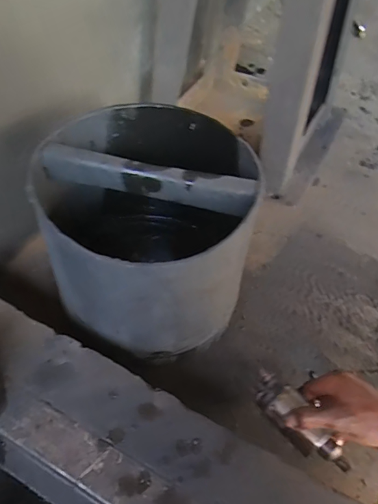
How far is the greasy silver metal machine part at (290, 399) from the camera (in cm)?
50.9
